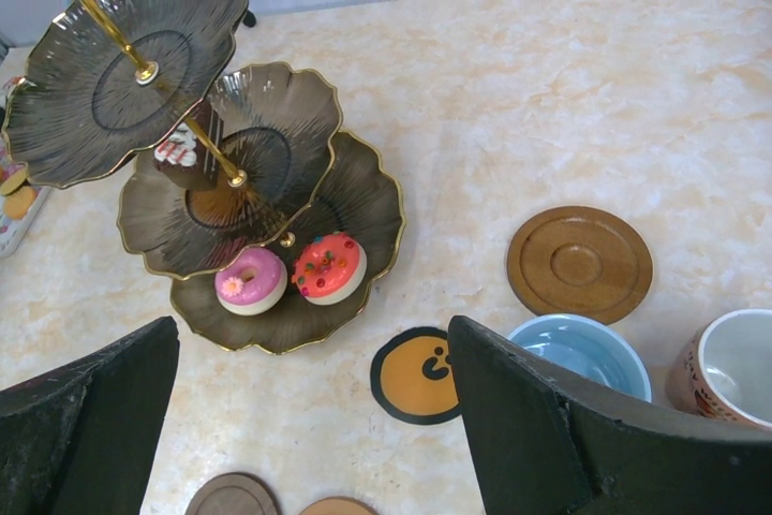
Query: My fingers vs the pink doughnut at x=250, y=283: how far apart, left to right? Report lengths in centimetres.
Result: left 6.4
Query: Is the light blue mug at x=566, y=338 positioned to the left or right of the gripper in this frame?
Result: right
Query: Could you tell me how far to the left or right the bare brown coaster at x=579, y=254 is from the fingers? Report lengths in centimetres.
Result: right 22.2
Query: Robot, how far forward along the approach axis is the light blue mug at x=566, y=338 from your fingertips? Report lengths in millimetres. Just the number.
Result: 88
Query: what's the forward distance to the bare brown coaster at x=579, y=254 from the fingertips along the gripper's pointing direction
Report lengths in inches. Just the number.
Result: 7.0
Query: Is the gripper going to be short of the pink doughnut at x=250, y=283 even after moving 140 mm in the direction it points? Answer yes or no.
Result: yes
